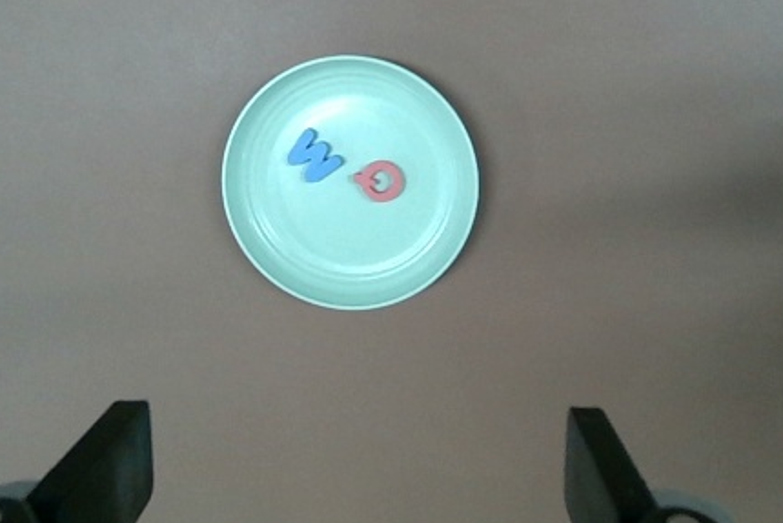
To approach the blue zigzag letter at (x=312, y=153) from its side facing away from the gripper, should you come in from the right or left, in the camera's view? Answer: left
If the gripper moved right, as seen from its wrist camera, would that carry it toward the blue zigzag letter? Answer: no
